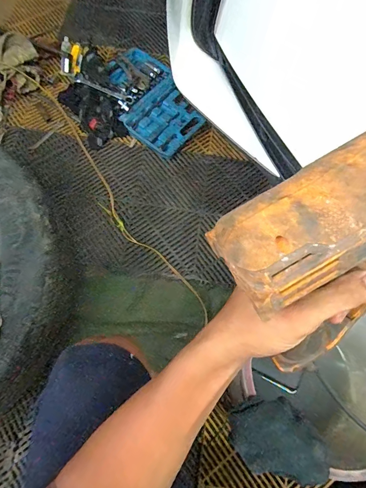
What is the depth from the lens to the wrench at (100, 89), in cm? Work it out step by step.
Edge pixels: (74, 77), (132, 101)
Actual size across the view ~ 20.1 cm
Size in pixels = sqrt((132 - 74)**2 + (101 - 77)**2) = 63 px
Focal length ~ 330 px
Depth = focal length * actual size / size in pixels = 330 * 20.1 / 63 = 105.3 cm
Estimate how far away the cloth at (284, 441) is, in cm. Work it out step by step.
Edge pixels: (230, 443), (324, 443)
Actual size across the view ~ 14.5 cm
Size in pixels = 324 - 230 = 94 px
Depth = focal length * actual size / size in pixels = 330 * 14.5 / 94 = 50.9 cm
